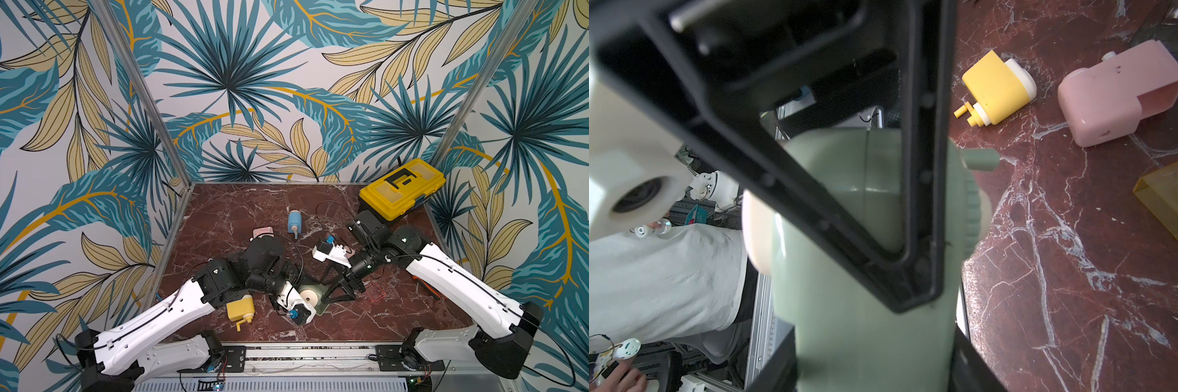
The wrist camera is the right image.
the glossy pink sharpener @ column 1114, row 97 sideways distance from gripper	235 millimeters to the right
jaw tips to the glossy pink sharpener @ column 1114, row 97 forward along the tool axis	176 millimeters
